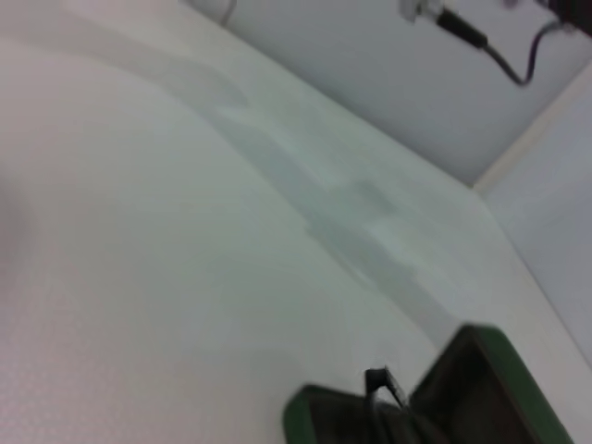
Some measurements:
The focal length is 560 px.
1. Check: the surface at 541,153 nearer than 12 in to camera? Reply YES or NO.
NO.
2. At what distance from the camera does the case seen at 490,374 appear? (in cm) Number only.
22.8
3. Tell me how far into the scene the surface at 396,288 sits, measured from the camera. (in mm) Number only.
390
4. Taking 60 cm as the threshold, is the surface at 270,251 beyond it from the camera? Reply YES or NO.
NO.
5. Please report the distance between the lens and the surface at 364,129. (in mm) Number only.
631
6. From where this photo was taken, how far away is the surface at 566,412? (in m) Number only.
0.406
